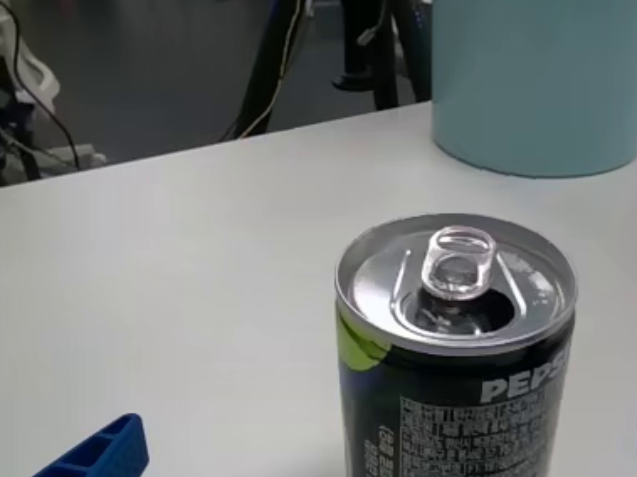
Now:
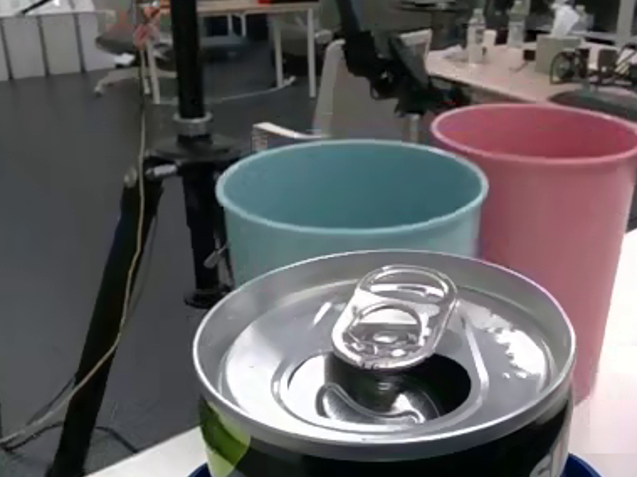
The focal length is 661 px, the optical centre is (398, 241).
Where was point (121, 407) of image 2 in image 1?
hidden
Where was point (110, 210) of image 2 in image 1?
[238, 94]
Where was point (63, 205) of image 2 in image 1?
[195, 89]
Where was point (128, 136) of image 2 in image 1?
[255, 33]
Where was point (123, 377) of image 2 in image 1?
hidden
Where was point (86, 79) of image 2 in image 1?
out of view
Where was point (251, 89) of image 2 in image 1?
out of view
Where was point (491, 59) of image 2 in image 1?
out of view
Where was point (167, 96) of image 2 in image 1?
out of view
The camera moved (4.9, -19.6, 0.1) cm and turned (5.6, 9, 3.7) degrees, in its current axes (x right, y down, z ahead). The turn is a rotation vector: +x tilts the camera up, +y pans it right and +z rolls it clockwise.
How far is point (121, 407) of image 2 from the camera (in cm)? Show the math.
Match in image 1: hidden, so can't triangulate
Estimated depth ≈ 187.9 cm
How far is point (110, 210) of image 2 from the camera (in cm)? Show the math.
Match in image 1: (238, 94)
Lens distortion: small
Without the rotation = (238, 94) rotated by (-5.6, -9, -3.7) degrees = (119, 169)
Shift in y = 169 - 210 = -41 px
Pixels from centre = 169 - 241 = -72 px
Depth = (focal length × move down - pixels from centre × move ahead) / shift = (661 × (-19.6) - (-72) × 0.1) / (-41) = (-12955.6 - (-7.2)) / (-41) = -12948.4 / (-41) = 315.8 cm
